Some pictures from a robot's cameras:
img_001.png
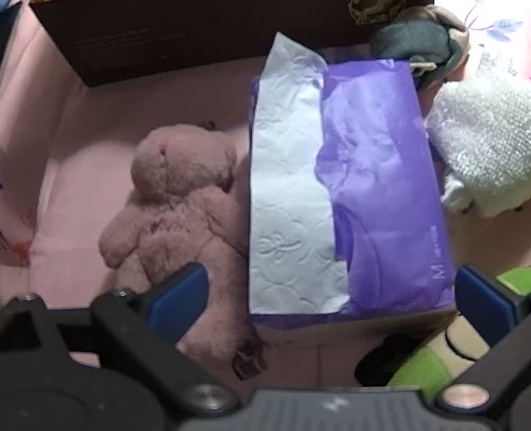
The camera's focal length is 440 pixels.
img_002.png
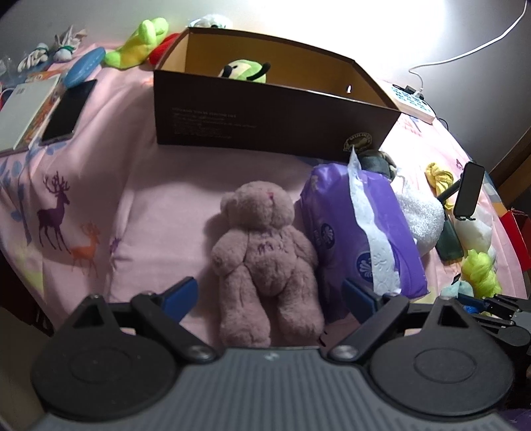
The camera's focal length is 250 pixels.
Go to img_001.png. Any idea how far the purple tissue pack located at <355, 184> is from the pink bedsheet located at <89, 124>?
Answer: 26.4cm
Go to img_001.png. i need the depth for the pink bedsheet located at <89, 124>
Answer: 36.5cm
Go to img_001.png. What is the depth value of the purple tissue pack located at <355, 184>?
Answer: 20.8cm
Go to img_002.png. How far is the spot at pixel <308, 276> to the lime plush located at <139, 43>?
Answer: 56.2cm
